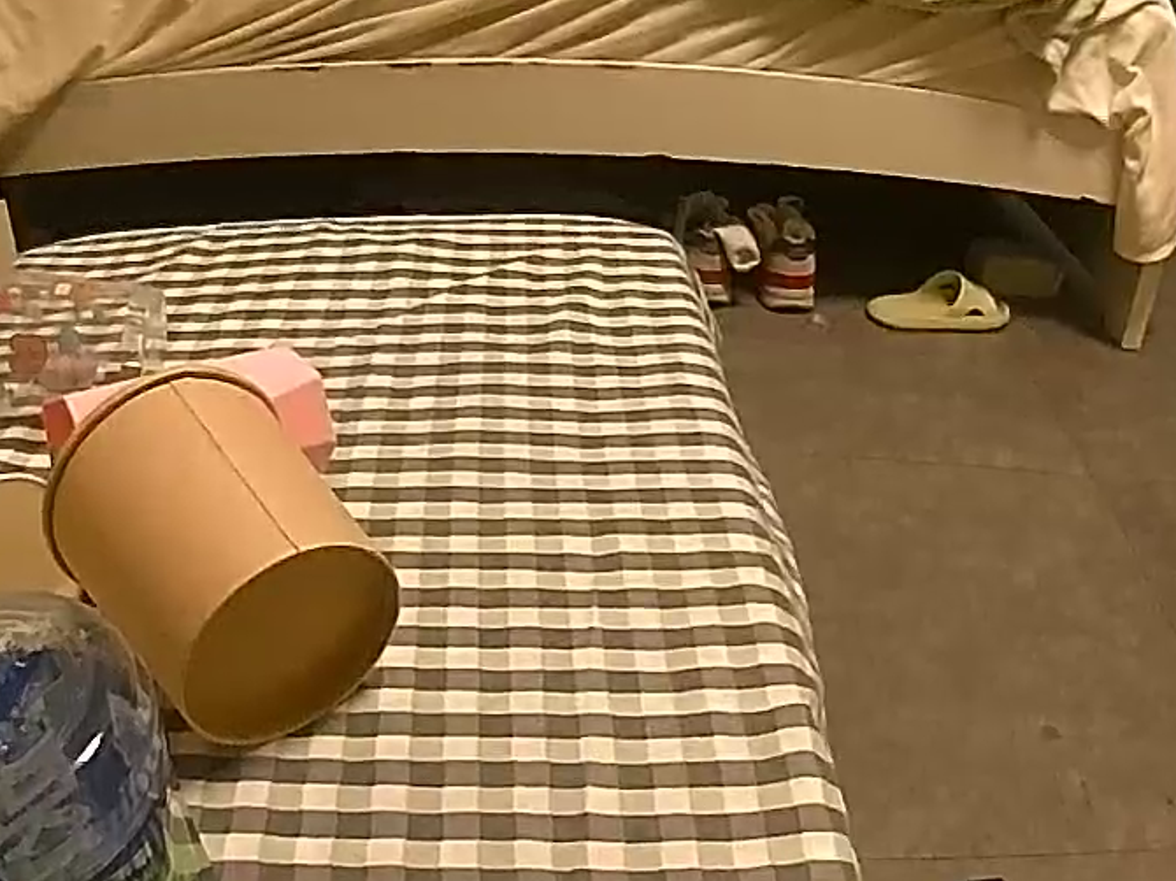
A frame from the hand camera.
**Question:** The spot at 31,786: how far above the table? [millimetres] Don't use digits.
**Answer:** one hundred one millimetres

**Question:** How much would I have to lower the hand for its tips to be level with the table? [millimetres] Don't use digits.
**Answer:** one hundred thirty-seven millimetres

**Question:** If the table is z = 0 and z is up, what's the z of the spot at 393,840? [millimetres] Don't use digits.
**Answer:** zero millimetres

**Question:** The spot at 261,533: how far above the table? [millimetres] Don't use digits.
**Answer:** seventy-one millimetres

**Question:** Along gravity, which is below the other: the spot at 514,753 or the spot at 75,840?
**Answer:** the spot at 514,753

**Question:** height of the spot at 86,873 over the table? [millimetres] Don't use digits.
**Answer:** eighty-three millimetres

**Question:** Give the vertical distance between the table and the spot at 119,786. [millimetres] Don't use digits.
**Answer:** ninety-two millimetres

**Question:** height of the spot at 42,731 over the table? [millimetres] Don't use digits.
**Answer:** one hundred three millimetres

